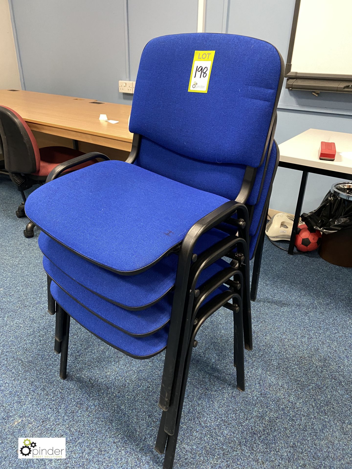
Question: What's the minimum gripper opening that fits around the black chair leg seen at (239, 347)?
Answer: 0.03 meters

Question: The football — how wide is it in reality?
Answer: 0.14 meters

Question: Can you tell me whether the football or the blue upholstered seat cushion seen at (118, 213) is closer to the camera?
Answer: the blue upholstered seat cushion

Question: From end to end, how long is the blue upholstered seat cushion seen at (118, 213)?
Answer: 0.51 meters

